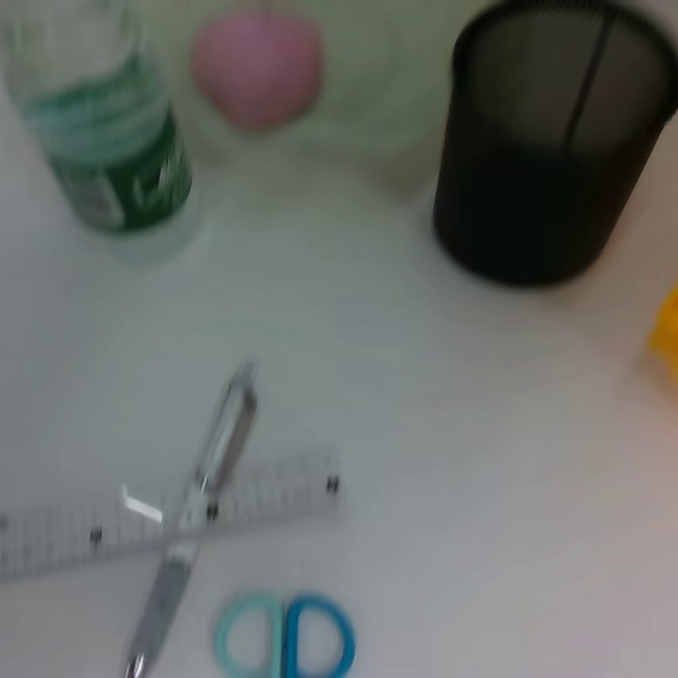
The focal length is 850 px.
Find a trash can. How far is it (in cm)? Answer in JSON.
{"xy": [567, 85], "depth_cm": 35.9}
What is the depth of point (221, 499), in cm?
34.6
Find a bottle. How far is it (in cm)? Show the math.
Position in the image: (81, 71)
Opposite edges: (32, 129), (165, 87)
Size in the image = sqrt((165 - 32)^2 + (129 - 87)^2) = 139 px
True size ≈ 5.5 cm
Distance = focal length * true size / size in the image = 850 * 5.5 / 139 = 33.6 cm
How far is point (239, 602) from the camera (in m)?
0.335
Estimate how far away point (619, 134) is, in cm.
35.4
